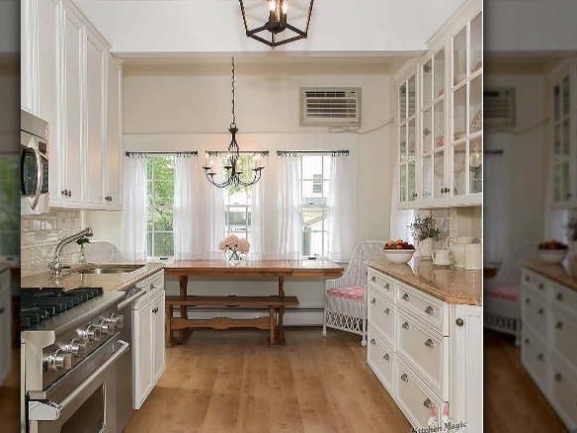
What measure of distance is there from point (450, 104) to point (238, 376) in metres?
2.37

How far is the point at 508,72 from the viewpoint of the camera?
29 centimetres

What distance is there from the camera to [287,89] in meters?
5.66

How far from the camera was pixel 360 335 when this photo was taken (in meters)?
5.35

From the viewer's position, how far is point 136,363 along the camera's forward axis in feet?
9.68

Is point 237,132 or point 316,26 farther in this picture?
point 237,132

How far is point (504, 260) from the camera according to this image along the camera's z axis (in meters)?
0.29

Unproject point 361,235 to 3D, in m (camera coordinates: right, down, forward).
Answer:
(0.76, 0.20, 5.70)

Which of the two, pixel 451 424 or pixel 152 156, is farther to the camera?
pixel 152 156

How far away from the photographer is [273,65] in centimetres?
560

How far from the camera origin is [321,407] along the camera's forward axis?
3.29m

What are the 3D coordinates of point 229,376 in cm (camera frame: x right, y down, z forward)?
(-44, 118, 394)

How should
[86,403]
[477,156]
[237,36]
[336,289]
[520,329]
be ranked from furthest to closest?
1. [336,289]
2. [237,36]
3. [477,156]
4. [86,403]
5. [520,329]

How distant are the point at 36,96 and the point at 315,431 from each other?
2.21m

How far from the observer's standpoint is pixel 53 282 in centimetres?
278

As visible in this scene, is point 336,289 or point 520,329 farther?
point 336,289

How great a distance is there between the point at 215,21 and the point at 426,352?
7.93 ft

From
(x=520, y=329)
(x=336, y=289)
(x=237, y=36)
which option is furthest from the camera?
(x=336, y=289)

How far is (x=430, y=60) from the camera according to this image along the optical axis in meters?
3.71

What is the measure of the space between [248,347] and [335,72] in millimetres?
2945

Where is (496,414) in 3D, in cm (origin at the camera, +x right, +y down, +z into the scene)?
(11, 11, 30)

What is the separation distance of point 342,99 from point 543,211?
554 cm

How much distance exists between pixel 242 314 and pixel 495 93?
5.47 metres
